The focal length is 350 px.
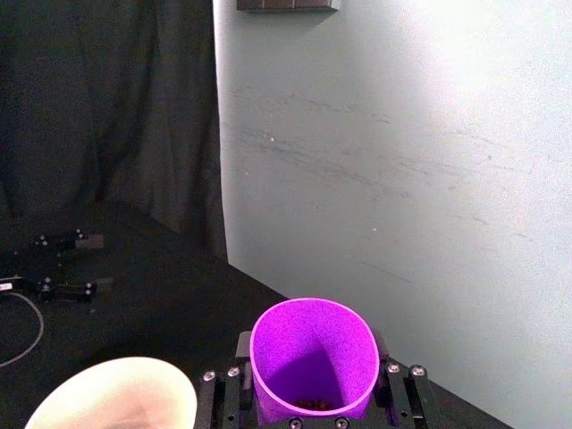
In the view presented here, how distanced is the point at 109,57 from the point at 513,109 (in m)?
0.820

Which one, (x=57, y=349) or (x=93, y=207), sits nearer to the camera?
(x=57, y=349)

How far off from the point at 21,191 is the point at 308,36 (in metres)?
0.724

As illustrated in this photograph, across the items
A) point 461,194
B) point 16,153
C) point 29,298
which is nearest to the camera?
point 29,298

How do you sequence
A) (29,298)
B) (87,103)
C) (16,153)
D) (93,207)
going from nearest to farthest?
(29,298) < (16,153) < (87,103) < (93,207)

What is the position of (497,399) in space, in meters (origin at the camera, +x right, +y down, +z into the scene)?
(0.432, 0.375, 0.710)

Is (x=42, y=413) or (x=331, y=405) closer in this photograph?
(x=331, y=405)

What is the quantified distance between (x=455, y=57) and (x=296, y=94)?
0.351m

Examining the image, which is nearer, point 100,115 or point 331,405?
point 331,405

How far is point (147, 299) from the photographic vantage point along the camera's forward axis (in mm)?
560

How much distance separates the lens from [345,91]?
2.452 ft

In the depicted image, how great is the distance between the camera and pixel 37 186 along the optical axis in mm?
793

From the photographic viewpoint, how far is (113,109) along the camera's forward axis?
83.7 cm

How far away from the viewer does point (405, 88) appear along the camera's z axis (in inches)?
26.28

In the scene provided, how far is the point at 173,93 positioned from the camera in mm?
893

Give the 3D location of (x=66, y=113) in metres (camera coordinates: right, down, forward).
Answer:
(-0.488, -0.226, 0.778)

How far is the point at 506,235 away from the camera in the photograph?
2.038ft

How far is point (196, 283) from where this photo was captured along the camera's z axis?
0.606 metres

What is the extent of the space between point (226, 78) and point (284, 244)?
18.99 inches

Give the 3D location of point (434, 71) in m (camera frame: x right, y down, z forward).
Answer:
(0.269, -0.257, 0.628)

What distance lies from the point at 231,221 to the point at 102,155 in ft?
1.328

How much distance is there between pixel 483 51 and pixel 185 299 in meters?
0.635

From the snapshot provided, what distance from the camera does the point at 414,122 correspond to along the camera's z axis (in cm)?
67.4
